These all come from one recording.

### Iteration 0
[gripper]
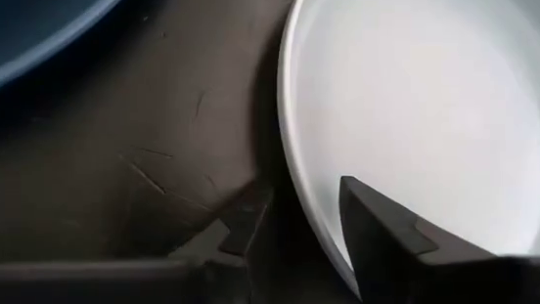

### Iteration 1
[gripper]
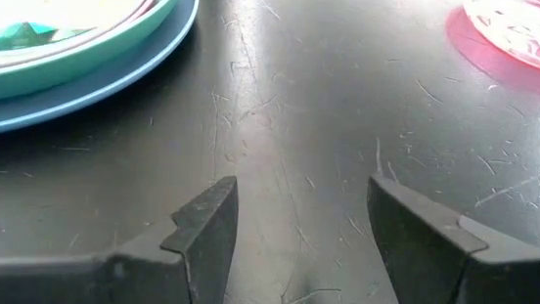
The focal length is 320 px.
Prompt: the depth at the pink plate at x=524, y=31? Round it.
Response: It's 30 cm away.

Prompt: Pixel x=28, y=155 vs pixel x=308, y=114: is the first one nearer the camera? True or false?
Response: True.

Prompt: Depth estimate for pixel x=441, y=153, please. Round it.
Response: About 21 cm.

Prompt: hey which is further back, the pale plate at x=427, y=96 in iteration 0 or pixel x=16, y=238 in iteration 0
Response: The pale plate at x=427, y=96 in iteration 0 is the more distant one.

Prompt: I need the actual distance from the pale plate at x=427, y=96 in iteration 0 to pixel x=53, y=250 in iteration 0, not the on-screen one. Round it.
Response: I'd say 15 cm.

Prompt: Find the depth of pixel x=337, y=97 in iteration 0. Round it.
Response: Roughly 12 cm.

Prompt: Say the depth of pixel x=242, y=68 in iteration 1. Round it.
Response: The camera is 23 cm from pixel x=242, y=68 in iteration 1.

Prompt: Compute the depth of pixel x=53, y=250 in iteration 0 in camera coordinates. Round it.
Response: Somewhere near 9 cm.

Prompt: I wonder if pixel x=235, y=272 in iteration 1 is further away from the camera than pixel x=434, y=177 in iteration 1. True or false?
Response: False.

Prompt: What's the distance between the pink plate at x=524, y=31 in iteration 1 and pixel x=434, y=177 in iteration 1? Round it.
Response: 22 cm

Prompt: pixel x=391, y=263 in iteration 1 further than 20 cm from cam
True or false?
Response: False.

